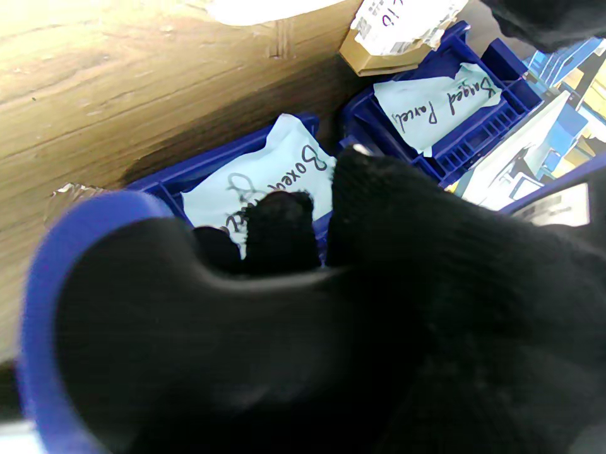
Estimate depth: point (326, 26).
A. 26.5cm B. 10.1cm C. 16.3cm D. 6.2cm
A
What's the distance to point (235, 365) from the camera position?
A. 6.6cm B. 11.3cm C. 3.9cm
A
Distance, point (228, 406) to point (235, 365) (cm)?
0.7cm
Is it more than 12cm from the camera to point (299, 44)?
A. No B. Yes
B
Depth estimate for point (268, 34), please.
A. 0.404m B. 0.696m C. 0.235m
C
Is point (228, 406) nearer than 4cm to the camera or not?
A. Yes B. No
B
